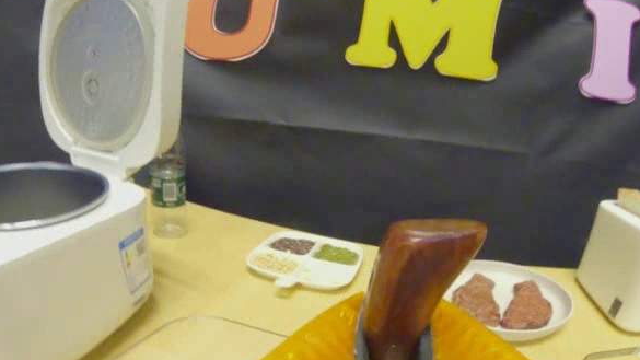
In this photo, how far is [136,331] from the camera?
30.6cm

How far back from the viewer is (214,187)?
88.9 centimetres

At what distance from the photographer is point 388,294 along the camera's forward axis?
0.096m

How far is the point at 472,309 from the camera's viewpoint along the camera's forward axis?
39.0 cm

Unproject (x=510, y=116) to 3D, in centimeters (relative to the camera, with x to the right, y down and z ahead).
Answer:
(41.6, -15.7, 68.0)

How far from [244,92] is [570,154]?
790mm

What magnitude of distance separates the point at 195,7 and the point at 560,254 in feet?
3.859

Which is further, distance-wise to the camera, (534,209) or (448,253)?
(534,209)

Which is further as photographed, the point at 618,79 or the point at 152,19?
the point at 618,79

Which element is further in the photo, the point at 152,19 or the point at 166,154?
the point at 166,154

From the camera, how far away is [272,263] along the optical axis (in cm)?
50.3

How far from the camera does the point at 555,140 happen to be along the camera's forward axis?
0.658 m

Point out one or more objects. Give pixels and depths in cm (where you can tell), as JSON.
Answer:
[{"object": "small bottle", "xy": [169, 188], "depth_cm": 53.1}, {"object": "rice cooker", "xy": [31, 270]}, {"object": "wooden spoon", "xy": [416, 277], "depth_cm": 9.3}, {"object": "divided snack dish", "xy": [304, 260], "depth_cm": 51.7}]

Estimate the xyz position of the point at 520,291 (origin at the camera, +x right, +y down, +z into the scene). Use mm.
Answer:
(278, 190, 423)

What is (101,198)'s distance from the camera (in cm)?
27.5

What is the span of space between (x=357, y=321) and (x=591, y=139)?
802mm

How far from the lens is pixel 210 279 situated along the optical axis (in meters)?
0.448

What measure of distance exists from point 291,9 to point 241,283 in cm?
66.8
